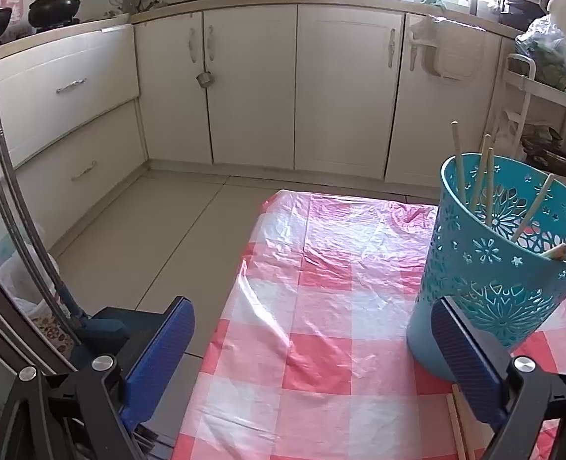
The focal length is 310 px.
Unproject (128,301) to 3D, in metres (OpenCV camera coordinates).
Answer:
(-0.467, 0.216, 0.814)

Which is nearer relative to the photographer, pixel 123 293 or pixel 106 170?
pixel 123 293

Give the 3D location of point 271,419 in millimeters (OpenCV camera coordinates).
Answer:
(-12, 141, 196)

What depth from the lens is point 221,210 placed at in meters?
1.163

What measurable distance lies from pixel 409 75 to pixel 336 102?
0.939 ft

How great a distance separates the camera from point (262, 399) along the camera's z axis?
20.9cm

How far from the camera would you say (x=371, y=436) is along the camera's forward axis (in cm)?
18.1

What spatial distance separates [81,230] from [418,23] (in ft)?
4.763

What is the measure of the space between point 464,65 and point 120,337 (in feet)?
3.711

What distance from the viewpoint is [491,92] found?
0.824 meters

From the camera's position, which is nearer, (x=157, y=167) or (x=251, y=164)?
(x=251, y=164)

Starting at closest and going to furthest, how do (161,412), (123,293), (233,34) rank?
(161,412), (123,293), (233,34)

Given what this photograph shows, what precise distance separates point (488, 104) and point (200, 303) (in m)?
1.179

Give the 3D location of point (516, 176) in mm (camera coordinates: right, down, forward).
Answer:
(193, -43, 196)

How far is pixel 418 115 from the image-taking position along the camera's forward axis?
3.180 ft

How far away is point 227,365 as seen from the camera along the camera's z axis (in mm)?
232

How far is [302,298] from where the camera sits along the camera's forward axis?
290mm

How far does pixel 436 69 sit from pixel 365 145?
1.349 ft

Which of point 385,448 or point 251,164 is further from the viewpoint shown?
point 251,164

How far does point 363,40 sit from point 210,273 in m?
0.917

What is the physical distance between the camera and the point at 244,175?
4.351 feet

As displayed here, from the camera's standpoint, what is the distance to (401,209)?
405mm

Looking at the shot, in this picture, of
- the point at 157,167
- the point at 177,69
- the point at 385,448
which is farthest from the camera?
the point at 157,167
